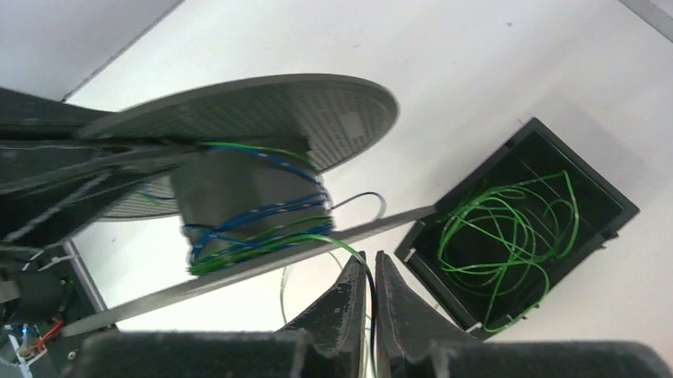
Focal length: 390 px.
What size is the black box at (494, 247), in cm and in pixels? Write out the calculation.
True size ~ 17.8 cm
Opposite edges: (437, 298), (588, 165)
Apparent size = sqrt((588 - 437)**2 + (298 - 165)**2) = 201 px
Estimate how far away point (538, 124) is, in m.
0.346
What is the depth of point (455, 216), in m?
0.380
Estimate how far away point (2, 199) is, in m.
0.139
